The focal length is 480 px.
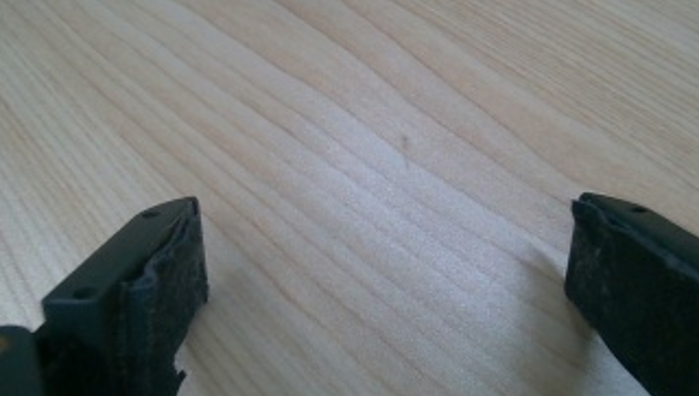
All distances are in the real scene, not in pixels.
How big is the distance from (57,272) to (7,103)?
54 mm

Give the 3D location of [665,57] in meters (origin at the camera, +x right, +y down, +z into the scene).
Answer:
(0.091, -0.040, 0.136)

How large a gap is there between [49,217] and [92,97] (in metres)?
0.035

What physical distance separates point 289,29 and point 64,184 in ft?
0.241

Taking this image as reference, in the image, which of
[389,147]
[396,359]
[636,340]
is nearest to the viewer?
[636,340]

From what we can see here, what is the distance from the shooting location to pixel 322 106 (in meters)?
0.125

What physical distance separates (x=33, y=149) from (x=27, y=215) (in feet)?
0.061

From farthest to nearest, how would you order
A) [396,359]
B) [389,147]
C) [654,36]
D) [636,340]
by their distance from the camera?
[654,36] > [389,147] > [396,359] > [636,340]

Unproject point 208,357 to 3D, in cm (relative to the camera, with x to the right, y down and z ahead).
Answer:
(-2.8, 3.2, 9.5)

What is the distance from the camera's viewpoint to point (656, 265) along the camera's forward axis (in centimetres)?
7.0

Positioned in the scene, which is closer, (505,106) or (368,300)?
(368,300)

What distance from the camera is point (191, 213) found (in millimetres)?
85

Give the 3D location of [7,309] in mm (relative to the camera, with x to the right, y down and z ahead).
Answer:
(-72, 23, 99)

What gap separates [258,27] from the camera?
13.8 centimetres

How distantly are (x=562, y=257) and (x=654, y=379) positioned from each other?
3.8 cm

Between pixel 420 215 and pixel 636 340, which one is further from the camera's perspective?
pixel 420 215

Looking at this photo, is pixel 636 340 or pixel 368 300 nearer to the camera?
pixel 636 340

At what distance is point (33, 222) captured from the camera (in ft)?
0.355

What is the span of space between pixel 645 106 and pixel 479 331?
80 millimetres

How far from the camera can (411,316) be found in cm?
9.9

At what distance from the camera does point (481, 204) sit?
0.112m

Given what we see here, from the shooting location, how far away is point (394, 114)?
4.88 inches

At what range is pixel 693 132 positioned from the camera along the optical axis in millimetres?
124
